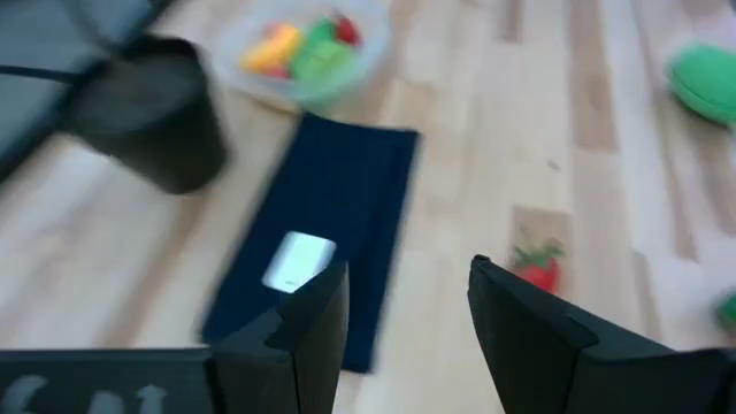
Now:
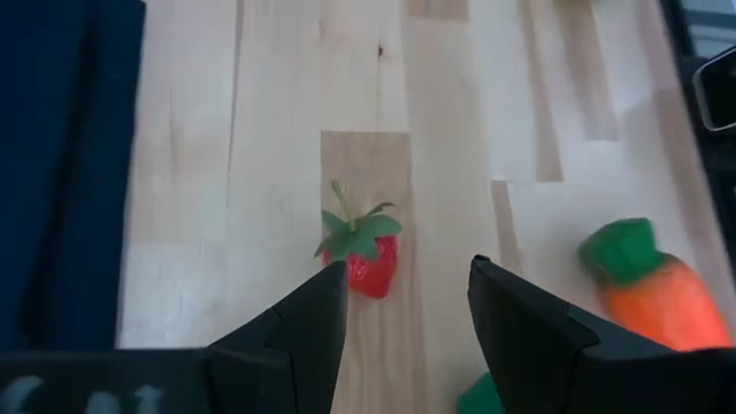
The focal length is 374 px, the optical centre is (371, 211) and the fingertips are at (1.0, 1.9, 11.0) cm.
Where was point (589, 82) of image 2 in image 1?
[723, 194]
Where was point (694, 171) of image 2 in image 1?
out of view
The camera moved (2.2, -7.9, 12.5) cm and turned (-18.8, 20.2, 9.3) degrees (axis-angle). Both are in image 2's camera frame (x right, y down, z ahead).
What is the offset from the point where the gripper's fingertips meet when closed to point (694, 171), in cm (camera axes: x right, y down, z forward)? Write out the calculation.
Match in image 1: out of view, so can't triangulate
Depth ≈ 22.4 cm
Right of the camera ≈ 19.6 cm
Down from the camera ≈ -2.4 cm
From the fingertips = (right, down, depth) − fingertips = (19.6, -2.4, 22.4) − (1.0, 1.9, 11.0) = (18.6, -4.3, 11.4) cm
Is that point where the fingertips would close? no
